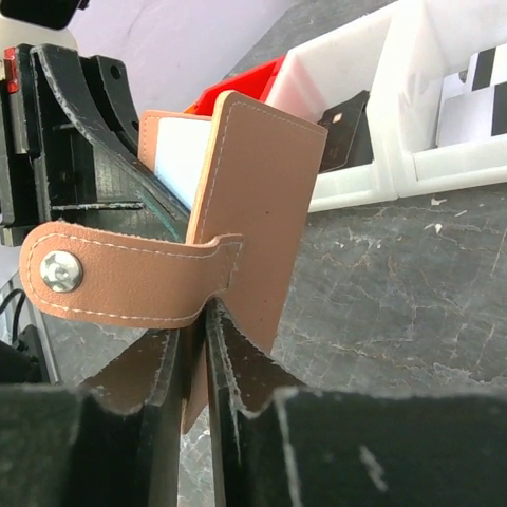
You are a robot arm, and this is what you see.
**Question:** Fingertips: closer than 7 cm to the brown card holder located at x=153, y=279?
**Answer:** yes

